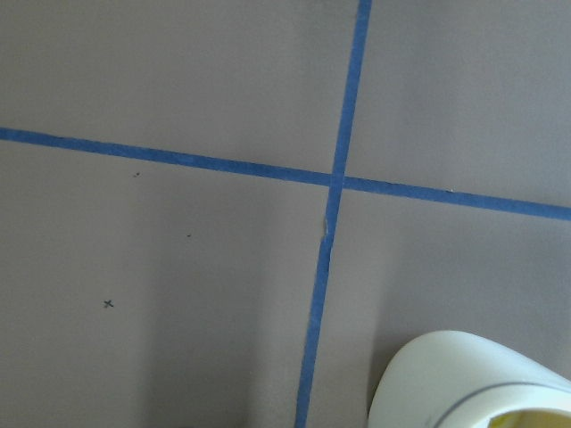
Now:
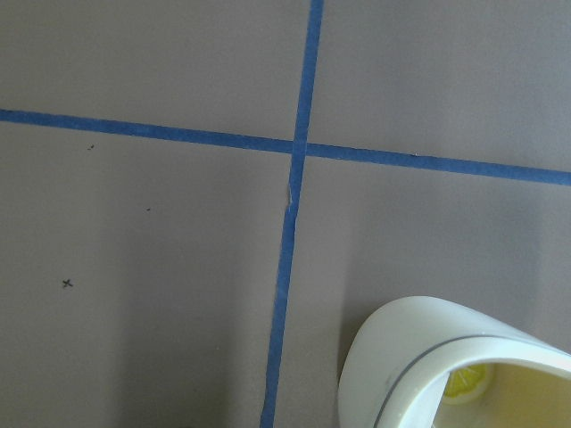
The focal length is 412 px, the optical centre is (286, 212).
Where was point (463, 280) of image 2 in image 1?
[495, 316]
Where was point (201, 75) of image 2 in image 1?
[244, 108]
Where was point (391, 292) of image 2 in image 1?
[423, 324]
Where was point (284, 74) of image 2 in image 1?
[324, 109]
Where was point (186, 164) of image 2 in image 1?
[226, 193]
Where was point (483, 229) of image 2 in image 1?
[516, 266]
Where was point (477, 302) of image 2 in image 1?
[509, 338]
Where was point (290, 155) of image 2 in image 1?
[327, 188]
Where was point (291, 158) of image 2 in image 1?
[328, 190]
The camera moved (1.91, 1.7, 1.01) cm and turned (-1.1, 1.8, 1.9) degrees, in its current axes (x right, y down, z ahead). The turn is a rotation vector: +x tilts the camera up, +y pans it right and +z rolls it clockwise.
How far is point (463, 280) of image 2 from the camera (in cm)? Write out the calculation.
Same point in image 1: (495, 316)
Lens distortion: small
With the camera's turn undone = (495, 316) rotated by (1.1, -1.8, -1.9) degrees = (481, 299)
Shift in y = 299 − 280 = 19 px
Pixels from centre = 299 − 212 = 87 px
Depth = (focal length × move down − pixels from centre × move ahead) / shift = (412 × 1.7 − 87 × 1.01) / 19 = (700.4 − 87.87) / 19 = 612.53 / 19 = 32.2 cm
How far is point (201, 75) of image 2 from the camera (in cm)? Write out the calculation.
Same point in image 1: (244, 108)
Lens distortion: small
With the camera's turn undone = (244, 108) rotated by (1.1, -1.8, -1.9) degrees = (227, 101)
Shift in x = 227 − 201 = 26 px
Pixels from centre = 227 − 286 = -59 px
Depth = (focal length × move right − pixels from centre × move ahead) / shift = (412 × 1.91 − (-59) × 1.01) / 26 = (786.92 − (-59.59)) / 26 = 846.51 / 26 = 32.6 cm
